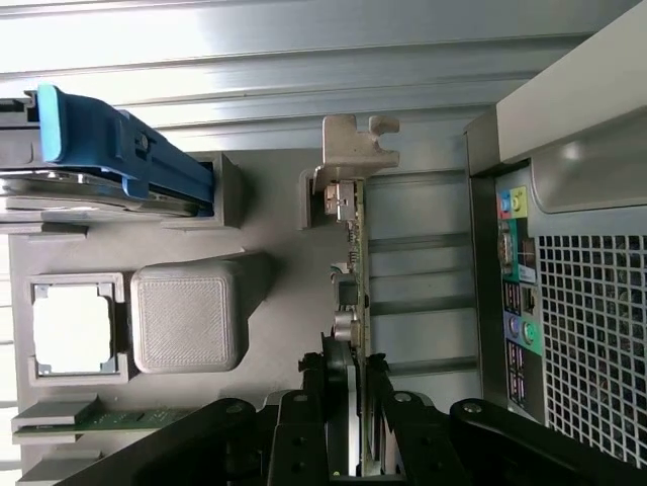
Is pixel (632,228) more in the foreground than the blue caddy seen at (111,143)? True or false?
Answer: false
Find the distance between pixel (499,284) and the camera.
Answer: 9.2 inches
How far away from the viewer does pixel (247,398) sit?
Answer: 9.7 inches
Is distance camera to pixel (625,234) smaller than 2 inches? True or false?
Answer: false
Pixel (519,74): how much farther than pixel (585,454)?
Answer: 6.5 inches
